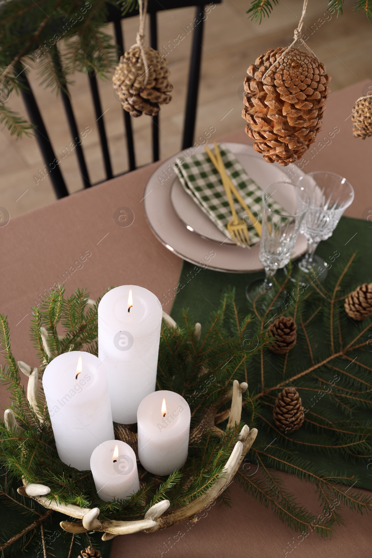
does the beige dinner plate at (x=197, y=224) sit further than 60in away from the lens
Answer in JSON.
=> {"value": false}
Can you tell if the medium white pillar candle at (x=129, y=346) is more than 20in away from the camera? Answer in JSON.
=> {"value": true}
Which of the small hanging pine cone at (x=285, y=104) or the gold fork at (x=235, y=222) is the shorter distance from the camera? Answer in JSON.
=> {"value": "small hanging pine cone"}
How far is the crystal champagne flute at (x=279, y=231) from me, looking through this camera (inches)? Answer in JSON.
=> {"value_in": 40.2}
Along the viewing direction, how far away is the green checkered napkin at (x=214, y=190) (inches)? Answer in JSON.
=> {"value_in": 45.6}
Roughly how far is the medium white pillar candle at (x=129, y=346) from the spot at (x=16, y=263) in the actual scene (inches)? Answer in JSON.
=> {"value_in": 14.7}
